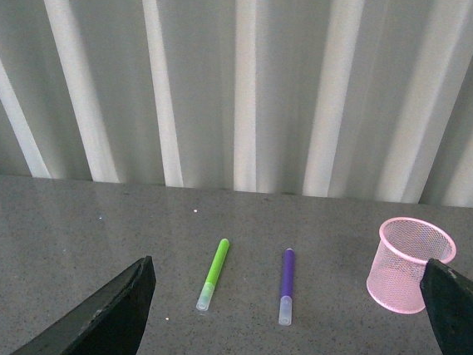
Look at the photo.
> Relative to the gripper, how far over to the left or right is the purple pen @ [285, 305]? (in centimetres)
right 3.1
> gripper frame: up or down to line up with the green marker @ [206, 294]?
down
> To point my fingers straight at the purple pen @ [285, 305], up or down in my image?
down
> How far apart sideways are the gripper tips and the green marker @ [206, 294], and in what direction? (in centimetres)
left 7.2
